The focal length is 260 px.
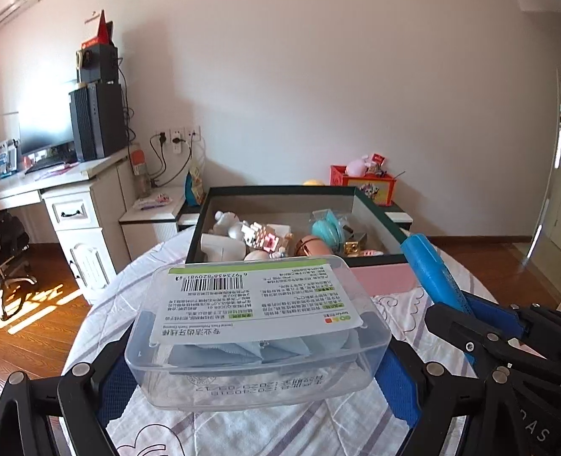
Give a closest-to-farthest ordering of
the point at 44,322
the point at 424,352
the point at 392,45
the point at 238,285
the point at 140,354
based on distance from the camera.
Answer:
1. the point at 140,354
2. the point at 238,285
3. the point at 424,352
4. the point at 44,322
5. the point at 392,45

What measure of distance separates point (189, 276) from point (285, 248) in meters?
0.215

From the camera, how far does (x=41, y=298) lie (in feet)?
3.453

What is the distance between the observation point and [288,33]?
3.632 ft

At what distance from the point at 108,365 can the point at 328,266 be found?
95mm

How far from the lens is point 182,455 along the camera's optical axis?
0.408 feet

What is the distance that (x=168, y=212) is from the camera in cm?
110.6

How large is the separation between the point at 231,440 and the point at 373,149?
5.136 feet

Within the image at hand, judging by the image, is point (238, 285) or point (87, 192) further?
point (87, 192)

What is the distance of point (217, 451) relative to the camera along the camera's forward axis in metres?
0.133

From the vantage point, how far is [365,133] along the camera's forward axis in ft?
4.602

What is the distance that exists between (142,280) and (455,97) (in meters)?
1.990

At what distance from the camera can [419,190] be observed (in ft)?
5.266

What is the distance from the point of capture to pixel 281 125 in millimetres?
1339

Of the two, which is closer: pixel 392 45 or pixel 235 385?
pixel 235 385

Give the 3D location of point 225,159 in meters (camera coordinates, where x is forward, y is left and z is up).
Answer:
(1.384, 0.296, 0.382)

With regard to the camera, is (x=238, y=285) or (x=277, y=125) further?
(x=277, y=125)

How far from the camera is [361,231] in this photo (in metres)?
0.444

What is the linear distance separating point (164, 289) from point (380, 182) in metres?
1.384

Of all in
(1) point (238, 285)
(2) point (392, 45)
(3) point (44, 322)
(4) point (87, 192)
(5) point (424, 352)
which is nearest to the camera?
(1) point (238, 285)

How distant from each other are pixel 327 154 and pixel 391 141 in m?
0.431

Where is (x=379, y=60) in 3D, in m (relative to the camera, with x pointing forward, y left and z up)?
(1.209, -0.596, 0.971)

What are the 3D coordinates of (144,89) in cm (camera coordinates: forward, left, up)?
(113.4, 71.8, 77.0)
